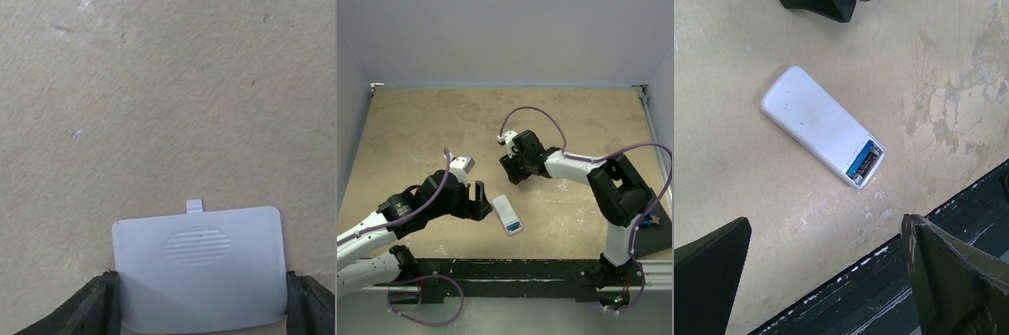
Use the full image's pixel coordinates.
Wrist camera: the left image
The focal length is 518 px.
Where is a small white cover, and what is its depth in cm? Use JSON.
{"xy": [201, 271], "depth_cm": 14.9}
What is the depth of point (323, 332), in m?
0.10
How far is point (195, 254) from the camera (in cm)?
14.9
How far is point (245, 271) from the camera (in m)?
0.15
